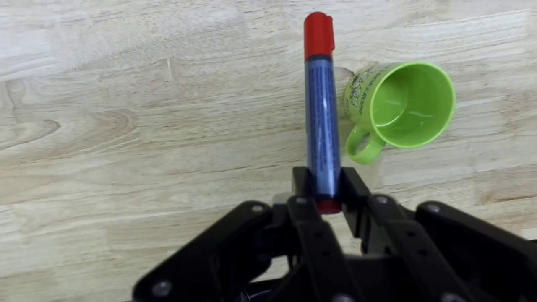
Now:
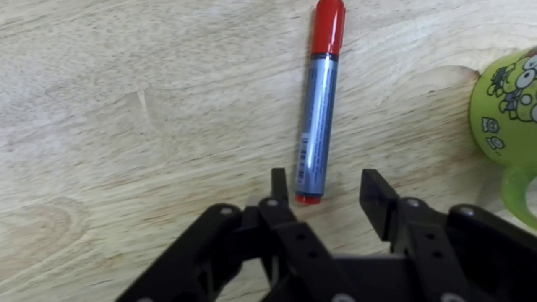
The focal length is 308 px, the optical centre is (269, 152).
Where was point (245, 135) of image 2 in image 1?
[220, 90]
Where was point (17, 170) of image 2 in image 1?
[103, 92]
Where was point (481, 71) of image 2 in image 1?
[355, 72]
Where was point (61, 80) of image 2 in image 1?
[128, 48]
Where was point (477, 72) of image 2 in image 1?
[352, 72]
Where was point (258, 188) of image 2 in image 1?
[225, 119]
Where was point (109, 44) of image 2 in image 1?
[153, 31]
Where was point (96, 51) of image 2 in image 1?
[146, 34]
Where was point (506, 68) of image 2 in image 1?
[358, 74]
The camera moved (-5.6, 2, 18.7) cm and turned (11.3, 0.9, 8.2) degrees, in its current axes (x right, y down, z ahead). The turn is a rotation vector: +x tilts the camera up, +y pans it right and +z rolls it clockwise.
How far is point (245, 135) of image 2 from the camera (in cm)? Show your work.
Match in image 1: (220, 90)
Lens distortion: small
Without the rotation = (220, 90) rotated by (-11.3, -0.9, -8.2) degrees = (212, 159)
Disparity in x = 212 - 245 = -33 px
Pixels from centre = 212 - 269 = -57 px
Depth = (focal length * move right - pixels from centre * move ahead) / disparity = (308 * (-5.6) - (-57) * 18.7) / (-33) = (-1724.8 - (-1065.9)) / (-33) = -658.9 / (-33) = 20.0 cm
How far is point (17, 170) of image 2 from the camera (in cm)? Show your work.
Match in image 1: (103, 92)
Lens distortion: small
Without the rotation = (103, 92) rotated by (-11.3, -0.9, -8.2) degrees = (96, 177)
Disparity in x = 96 - 17 = 79 px
Pixels from centre = 96 - 269 = -173 px
Depth = (focal length * move right - pixels from centre * move ahead) / disparity = (308 * (-5.6) - (-173) * 18.7) / 79 = (-1724.8 - (-3235.1)) / 79 = 1510.3 / 79 = 19.1 cm
